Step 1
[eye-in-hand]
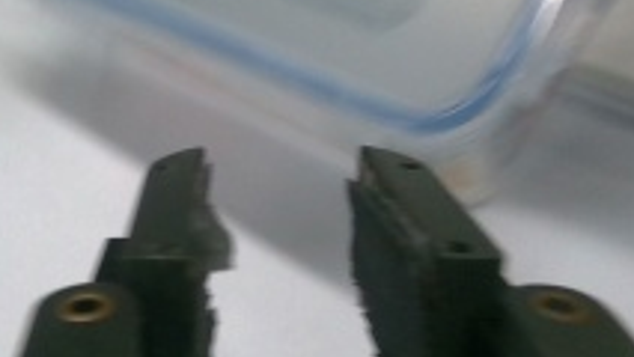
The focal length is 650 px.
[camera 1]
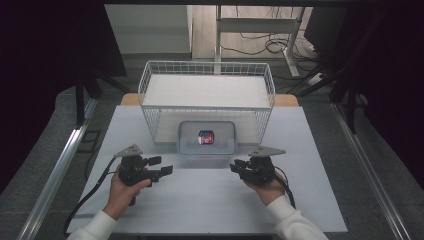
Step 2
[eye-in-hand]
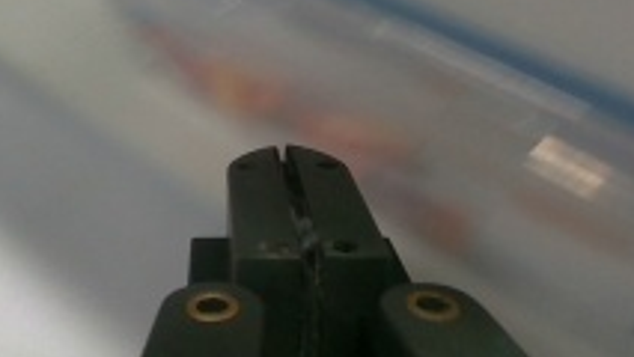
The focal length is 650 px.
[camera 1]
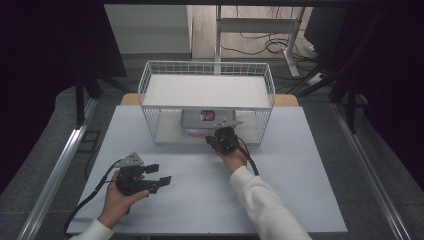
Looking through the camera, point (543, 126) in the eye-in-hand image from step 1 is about 8.7 inches away.
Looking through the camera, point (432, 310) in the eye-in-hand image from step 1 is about 2.9 inches away.
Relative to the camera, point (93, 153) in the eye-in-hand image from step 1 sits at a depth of 9.2 inches.
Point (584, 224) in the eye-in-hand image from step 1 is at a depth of 7.9 inches.
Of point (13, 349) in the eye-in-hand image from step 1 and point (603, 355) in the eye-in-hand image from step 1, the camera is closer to point (603, 355) in the eye-in-hand image from step 1.
